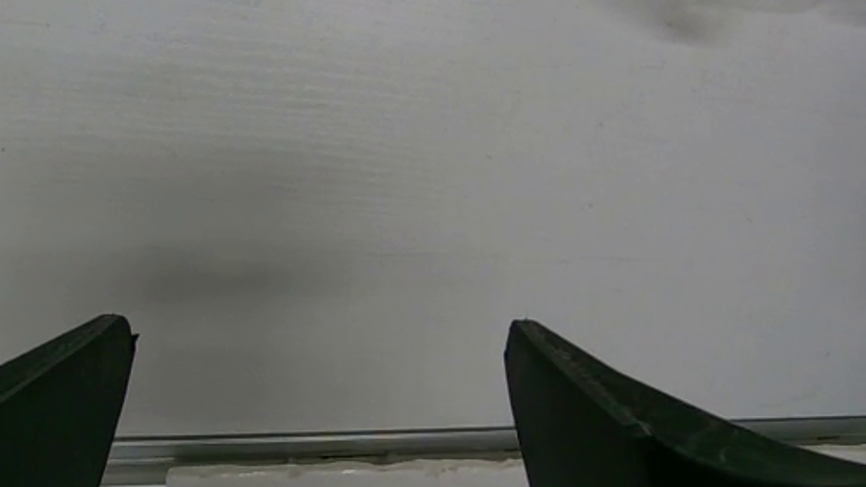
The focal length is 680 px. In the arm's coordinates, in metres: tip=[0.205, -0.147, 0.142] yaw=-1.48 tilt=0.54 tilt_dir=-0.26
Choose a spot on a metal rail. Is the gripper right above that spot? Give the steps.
Metal rail: pixel (138, 465)
Where the gripper would land: (261, 177)
Offset right in the picture ≈ -0.062 m
Offset up in the picture ≈ -0.136 m
Picture right, in the arm's axes = (cos(yaw), sin(yaw)) = (cos(-1.48), sin(-1.48)) = (0.091, -0.996)
Picture up, in the arm's axes = (-sin(yaw), cos(yaw)) = (0.996, 0.091)
Move = offset right × picture right + offset up × picture up = -0.062 × (0.091, -0.996) + (-0.136) × (0.996, 0.091) = (-0.141, 0.049) m
Goal = tip + move = (0.205, -0.147) + (-0.141, 0.049) = (0.064, -0.098) m
Length of the move = √((-0.141)² + 0.049²) = 0.149 m
Lined up (within 0.02 m)? 0.149 ≥ 0.02, so no
